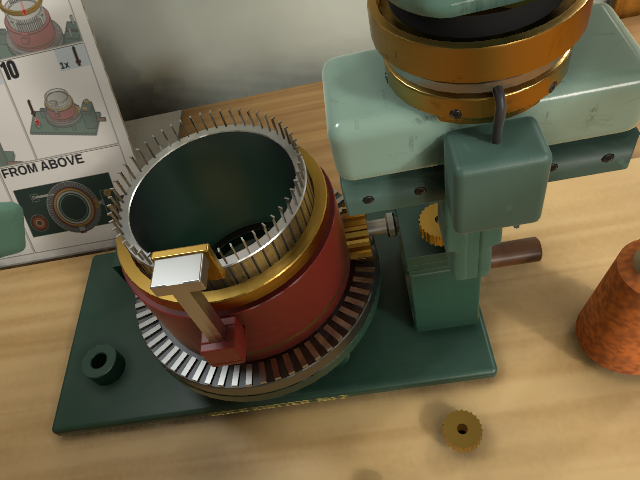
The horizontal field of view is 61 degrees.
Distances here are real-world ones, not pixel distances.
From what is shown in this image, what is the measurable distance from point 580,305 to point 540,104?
257 mm

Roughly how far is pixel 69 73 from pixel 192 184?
0.620 ft

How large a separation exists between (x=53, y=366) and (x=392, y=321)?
0.284 meters

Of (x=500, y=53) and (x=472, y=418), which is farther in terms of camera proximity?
(x=472, y=418)

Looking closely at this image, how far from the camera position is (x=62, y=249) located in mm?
529

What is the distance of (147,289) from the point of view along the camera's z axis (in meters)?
0.300

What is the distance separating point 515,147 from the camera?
0.581 feet

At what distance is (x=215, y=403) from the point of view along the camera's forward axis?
0.390 m

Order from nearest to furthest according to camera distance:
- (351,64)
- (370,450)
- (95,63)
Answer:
1. (351,64)
2. (370,450)
3. (95,63)

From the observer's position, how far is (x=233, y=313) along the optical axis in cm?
29.1

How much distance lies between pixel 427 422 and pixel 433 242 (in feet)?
0.444

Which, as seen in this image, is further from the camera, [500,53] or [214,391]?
[214,391]

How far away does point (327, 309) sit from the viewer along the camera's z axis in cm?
33.8

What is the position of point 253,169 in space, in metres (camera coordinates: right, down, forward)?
(-0.046, -0.048, 0.370)

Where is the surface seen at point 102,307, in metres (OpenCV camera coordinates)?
(-0.186, 0.058, 0.463)

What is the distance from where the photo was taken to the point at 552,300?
39.9cm

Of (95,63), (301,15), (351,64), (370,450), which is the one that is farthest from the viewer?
(301,15)

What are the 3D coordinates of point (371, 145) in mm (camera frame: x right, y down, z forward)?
(18, -34, 192)

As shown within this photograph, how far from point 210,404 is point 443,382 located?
166 millimetres

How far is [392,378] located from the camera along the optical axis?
14.77 inches

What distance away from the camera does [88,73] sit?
0.461 m

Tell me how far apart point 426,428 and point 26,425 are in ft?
1.011
